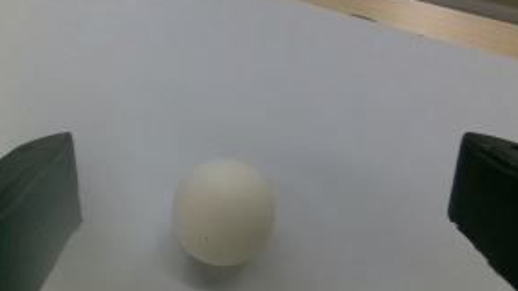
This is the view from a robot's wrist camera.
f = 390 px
<question>How much is the width of the plain off-white ball?</question>
<answer>~3.8 centimetres</answer>
<question>Give me the range from the camera to the plain off-white ball.</question>
<answer>~13.9 centimetres</answer>
